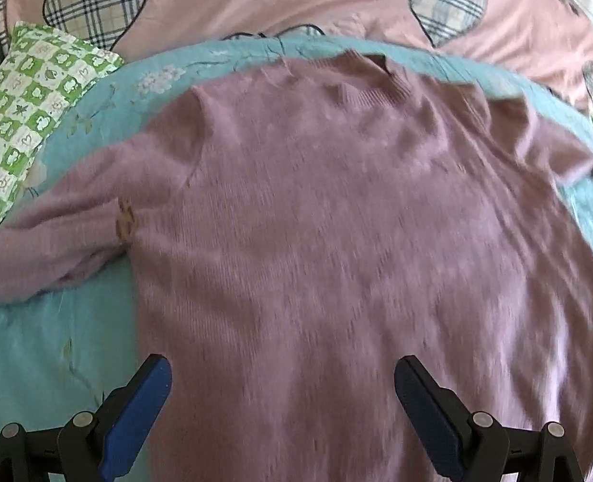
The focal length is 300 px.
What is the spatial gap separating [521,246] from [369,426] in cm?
23.2

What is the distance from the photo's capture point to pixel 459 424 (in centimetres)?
6.1

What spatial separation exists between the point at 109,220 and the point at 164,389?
0.161 m

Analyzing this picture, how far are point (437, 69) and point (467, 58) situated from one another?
0.139 meters

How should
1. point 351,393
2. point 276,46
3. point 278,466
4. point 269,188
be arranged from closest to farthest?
1. point 278,466
2. point 351,393
3. point 269,188
4. point 276,46

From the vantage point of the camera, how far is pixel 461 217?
0.244 m

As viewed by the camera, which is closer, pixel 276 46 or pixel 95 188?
pixel 95 188

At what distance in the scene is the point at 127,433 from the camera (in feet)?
0.200

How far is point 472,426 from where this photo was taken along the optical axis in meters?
0.060

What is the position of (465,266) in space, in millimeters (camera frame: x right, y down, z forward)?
(139, 17, 214)

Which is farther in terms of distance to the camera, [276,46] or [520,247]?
[276,46]

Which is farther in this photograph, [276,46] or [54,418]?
[276,46]

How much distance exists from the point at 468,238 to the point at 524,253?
7.7cm

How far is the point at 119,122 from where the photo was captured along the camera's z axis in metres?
0.305

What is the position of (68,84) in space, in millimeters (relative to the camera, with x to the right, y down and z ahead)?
(-341, -256, 304)

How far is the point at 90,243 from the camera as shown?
189 mm

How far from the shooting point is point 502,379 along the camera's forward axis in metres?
0.157

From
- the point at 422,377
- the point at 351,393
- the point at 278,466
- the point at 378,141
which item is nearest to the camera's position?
the point at 422,377

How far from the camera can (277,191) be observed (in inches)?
9.58

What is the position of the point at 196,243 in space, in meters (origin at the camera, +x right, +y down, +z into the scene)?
(-0.074, 0.001, 0.212)

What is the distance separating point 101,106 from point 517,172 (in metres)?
0.550

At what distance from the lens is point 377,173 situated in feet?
0.859

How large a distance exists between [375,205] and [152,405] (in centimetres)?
21.5
